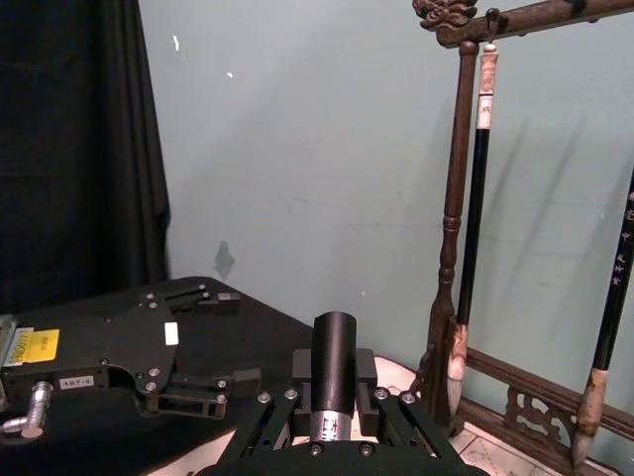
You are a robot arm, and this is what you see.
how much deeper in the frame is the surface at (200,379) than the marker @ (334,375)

0.090 m

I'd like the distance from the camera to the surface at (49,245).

0.737 m

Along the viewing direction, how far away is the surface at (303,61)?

0.501 m

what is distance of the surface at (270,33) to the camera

0.534 m

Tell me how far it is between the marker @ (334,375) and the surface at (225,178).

0.561 m

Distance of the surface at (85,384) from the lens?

0.233 m

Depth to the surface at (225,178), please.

0.668 m

